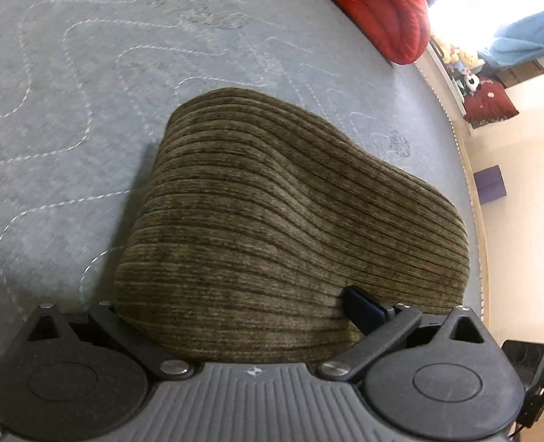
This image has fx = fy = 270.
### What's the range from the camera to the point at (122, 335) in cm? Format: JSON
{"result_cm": 7.0}

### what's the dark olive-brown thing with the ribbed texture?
it's a bunched-up piece of ribbed fabric, maybe a folded garment.

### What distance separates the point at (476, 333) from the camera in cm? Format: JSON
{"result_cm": 6.8}

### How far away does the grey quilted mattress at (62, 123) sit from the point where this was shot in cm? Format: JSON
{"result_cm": 12.1}

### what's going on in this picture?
a black gripper is up against a bundled dark olive-brown ribbed cloth lying on a grey stitched surface, with some colorful items in the background.

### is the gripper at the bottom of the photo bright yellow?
no, it's black

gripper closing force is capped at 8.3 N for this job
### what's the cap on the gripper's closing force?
8.3 N

